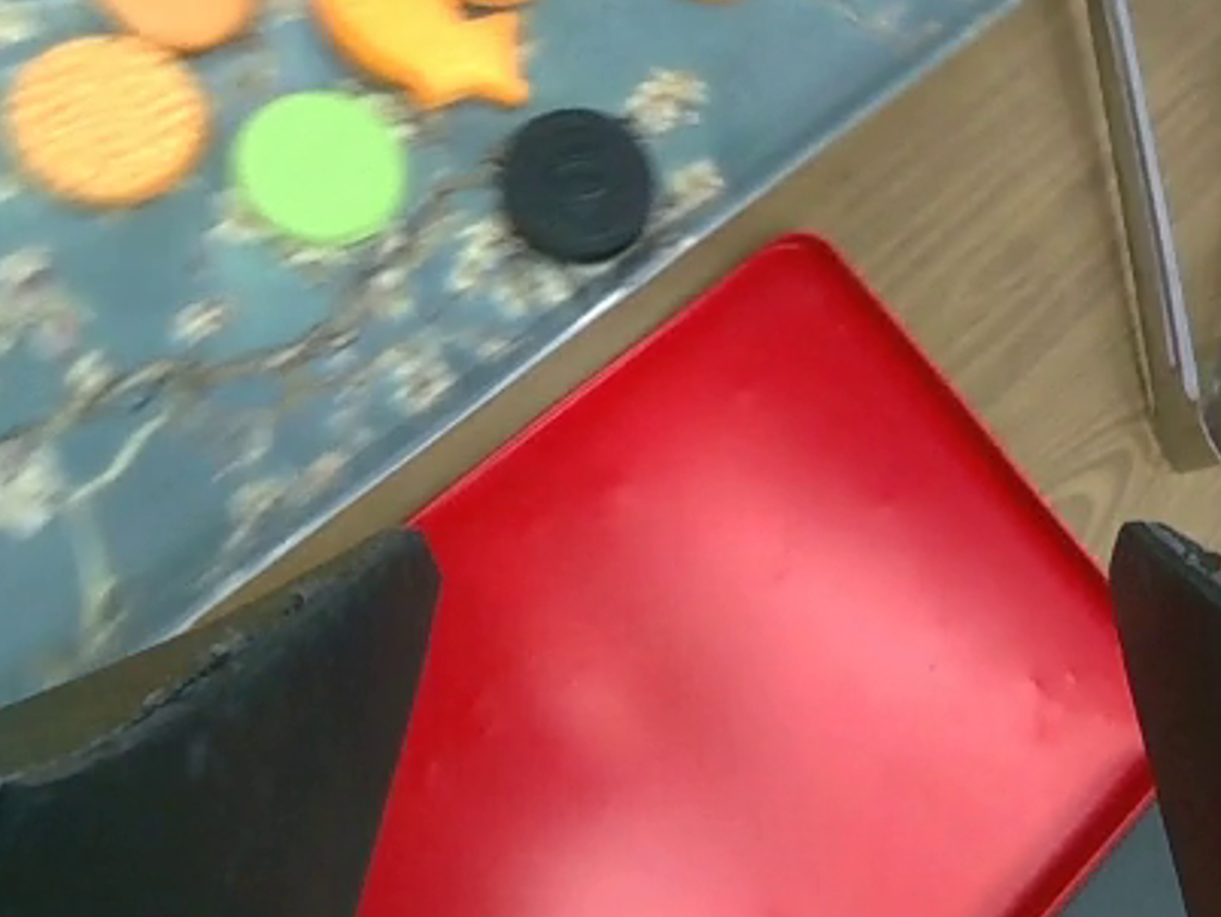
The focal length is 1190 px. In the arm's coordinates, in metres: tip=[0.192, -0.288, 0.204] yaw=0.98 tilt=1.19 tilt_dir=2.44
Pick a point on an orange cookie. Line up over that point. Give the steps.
Orange cookie: pixel (107, 119)
Spot straight below the gripper: (595, 679)
Gap right in the image ≈ -0.137 m
Gap up in the image ≈ 0.141 m
Image right, in the arm's axes = (cos(yaw), sin(yaw)) = (cos(0.98), sin(0.98)) = (0.557, 0.830)
Image up, in the arm's axes = (-sin(yaw), cos(yaw)) = (-0.830, 0.557)
Move = gap right × image right + gap up × image up = -0.137 × (0.557, 0.830) + 0.141 × (-0.830, 0.557) = (-0.193, -0.035) m
Target = tip + move = (0.192, -0.288) + (-0.193, -0.035) = (-0.001, -0.323) m
Distance to move = √((-0.193)² + (-0.035)²) = 0.196 m
Lined up already (within 0.02 m)? 0.196 ≥ 0.02, so no
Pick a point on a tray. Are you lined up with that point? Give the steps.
Tray: pixel (776, 745)
Spot straight below the gripper: (595, 679)
Gap right in the image ≈ 0.051 m
Gap up in the image ≈ -0.017 m
Image right, in the arm's axes = (cos(yaw), sin(yaw)) = (cos(0.98), sin(0.98)) = (0.557, 0.830)
Image up, in the arm's axes = (-sin(yaw), cos(yaw)) = (-0.830, 0.557)
Move = gap right × image right + gap up × image up = 0.051 × (0.557, 0.830) + (-0.017) × (-0.830, 0.557) = (0.043, 0.033) m
Target = tip + move = (0.192, -0.288) + (0.043, 0.033) = (0.235, -0.255) m
Distance to move = √(0.043² + 0.033²) = 0.054 m
Lined up (within 0.02 m)? 0.054 ≥ 0.02, so no
